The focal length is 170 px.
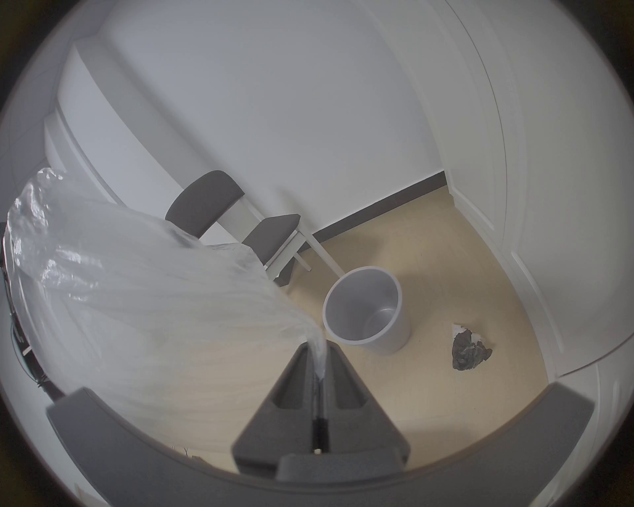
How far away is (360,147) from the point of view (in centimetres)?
75.5

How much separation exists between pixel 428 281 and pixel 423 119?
2.469 ft

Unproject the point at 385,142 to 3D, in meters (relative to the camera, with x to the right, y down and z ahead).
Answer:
(0.339, -0.550, 0.720)

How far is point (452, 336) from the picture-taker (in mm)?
404

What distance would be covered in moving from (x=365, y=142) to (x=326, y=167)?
0.239 meters

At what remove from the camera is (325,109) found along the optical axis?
25.40 inches

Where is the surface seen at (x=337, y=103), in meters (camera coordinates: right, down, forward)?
(0.095, -0.687, 0.621)

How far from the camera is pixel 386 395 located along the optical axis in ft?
1.338

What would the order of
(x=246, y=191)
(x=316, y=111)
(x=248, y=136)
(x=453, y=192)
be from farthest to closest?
(x=246, y=191)
(x=248, y=136)
(x=316, y=111)
(x=453, y=192)

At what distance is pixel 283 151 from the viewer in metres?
0.808

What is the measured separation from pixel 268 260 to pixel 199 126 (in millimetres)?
924

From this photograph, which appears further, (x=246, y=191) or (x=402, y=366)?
(x=246, y=191)

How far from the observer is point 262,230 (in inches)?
26.64

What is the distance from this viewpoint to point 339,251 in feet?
3.358

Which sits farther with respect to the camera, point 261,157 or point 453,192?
point 261,157

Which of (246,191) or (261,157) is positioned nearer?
(261,157)

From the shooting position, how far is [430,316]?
0.487 m

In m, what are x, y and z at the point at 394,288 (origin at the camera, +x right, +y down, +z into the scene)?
(0.217, 0.097, 0.445)

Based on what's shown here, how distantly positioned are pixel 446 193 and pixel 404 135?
388mm

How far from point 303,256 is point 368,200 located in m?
0.590

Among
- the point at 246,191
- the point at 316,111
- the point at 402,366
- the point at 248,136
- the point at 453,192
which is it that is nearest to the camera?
the point at 402,366

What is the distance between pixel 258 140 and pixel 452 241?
1043 mm

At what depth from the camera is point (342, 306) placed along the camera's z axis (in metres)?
0.538
